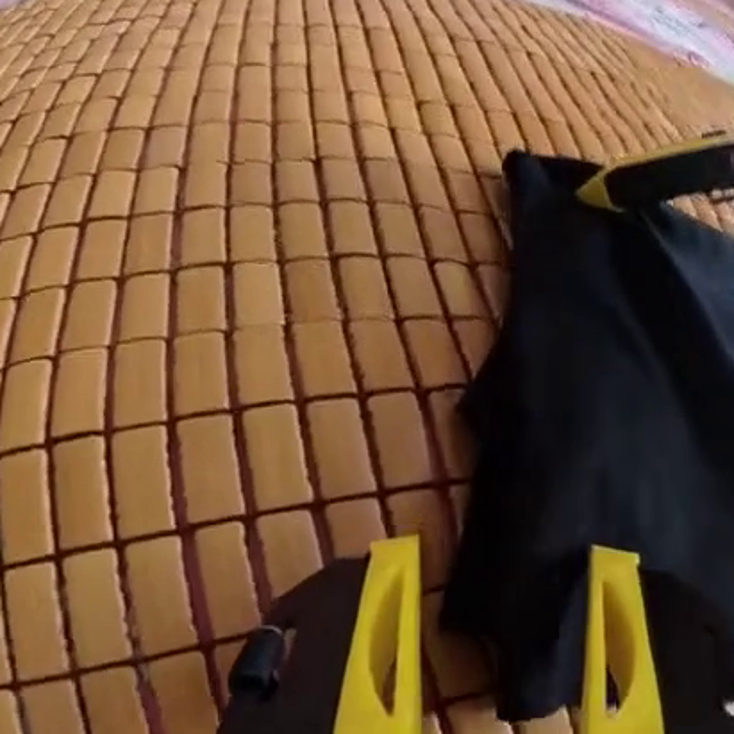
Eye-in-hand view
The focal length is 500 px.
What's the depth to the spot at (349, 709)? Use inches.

approx. 2.7in

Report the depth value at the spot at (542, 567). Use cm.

approx. 14.4cm

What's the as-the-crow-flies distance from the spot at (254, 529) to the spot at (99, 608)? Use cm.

approx. 5.6cm

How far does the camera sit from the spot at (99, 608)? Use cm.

approx. 13.7cm

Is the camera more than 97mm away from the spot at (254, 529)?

yes

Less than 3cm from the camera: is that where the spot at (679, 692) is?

no

